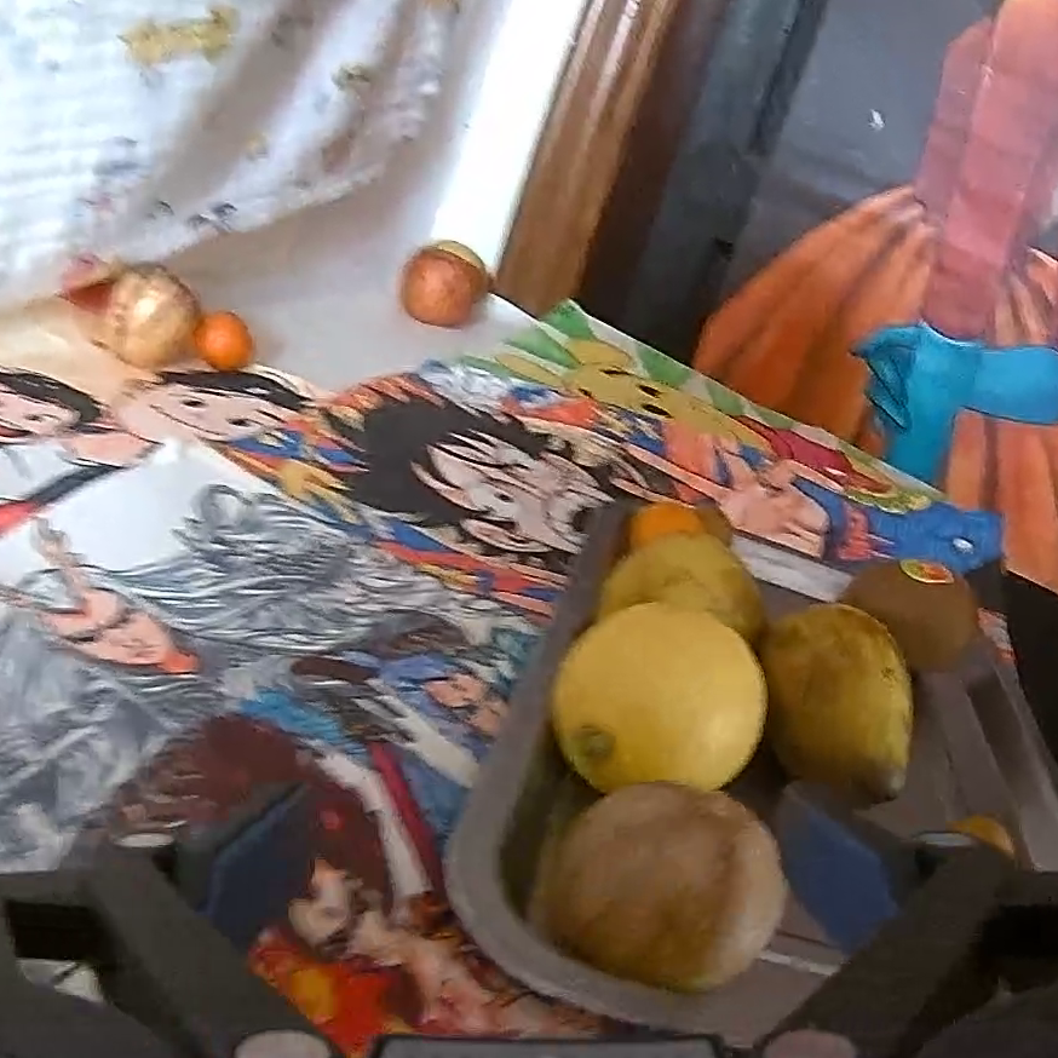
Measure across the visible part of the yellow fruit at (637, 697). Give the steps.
Actual span: about 5.7 cm
Edges: (552, 700), (765, 695)
Span in pixels = sqrt((765 - 552)^2 + (700 - 695)^2) = 213 px
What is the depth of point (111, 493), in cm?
27.9
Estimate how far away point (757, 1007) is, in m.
0.174
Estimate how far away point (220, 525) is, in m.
0.286
